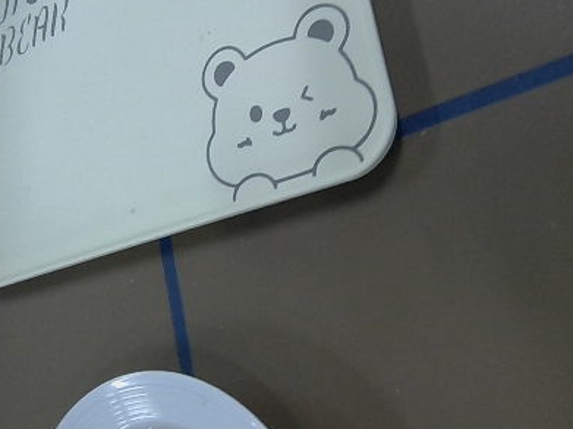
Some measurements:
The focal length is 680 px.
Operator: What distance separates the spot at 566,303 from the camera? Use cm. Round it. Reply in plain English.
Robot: Seen from the camera, the spot at 566,303 lies at a depth of 31 cm.
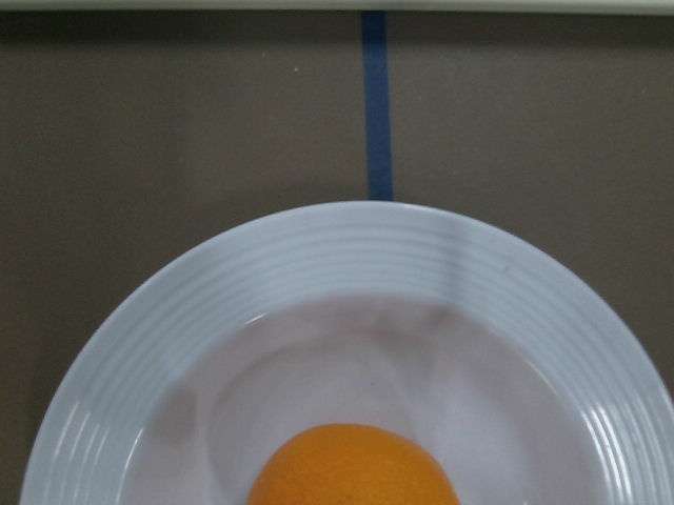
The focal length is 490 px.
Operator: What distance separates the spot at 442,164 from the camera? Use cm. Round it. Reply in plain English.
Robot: Seen from the camera, the spot at 442,164 lies at a depth of 20 cm.
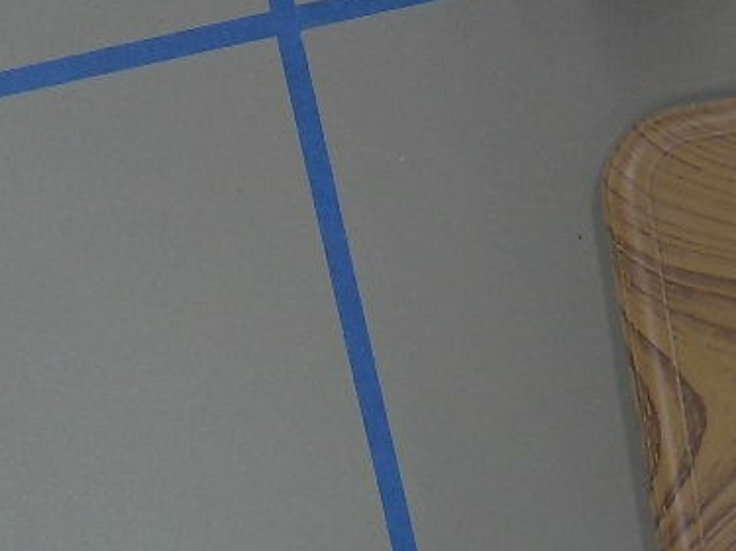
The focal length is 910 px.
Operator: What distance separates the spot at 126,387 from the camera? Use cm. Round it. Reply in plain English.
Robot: Seen from the camera, the spot at 126,387 lies at a depth of 37 cm.
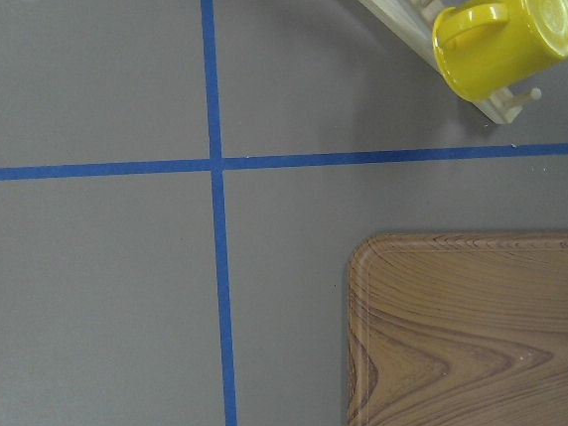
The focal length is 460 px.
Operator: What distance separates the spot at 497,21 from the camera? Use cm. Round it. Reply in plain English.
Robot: Seen from the camera, the spot at 497,21 lies at a depth of 30 cm.
